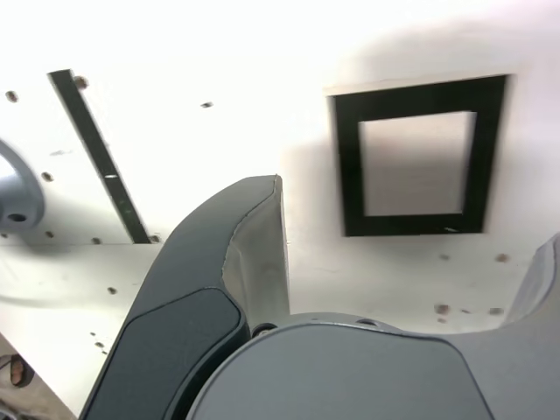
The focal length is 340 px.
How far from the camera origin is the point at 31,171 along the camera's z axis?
0.943ft

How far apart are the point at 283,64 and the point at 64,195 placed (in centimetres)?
22.4

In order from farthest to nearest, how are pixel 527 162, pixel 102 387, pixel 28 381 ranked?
pixel 28 381
pixel 527 162
pixel 102 387

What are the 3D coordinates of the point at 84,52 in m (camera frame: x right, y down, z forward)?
(-0.126, -0.104, 0.222)

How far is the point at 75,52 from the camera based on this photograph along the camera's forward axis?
0.732 feet

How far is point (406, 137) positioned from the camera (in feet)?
0.694

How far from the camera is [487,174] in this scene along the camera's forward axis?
0.701 feet

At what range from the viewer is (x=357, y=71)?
0.643ft

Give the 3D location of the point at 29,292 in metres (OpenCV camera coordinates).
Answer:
(-0.288, 0.095, 0.392)

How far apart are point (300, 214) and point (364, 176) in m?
0.056

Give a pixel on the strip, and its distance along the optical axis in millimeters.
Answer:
(97, 149), 262 millimeters

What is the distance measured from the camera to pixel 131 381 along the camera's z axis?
0.198 feet

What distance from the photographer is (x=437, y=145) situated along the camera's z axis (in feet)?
0.690

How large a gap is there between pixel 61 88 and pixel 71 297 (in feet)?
0.799

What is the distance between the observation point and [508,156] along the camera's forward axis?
0.205 meters

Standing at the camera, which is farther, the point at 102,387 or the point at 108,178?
the point at 108,178

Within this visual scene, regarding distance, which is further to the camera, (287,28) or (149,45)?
(149,45)

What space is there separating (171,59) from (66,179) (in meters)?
0.149
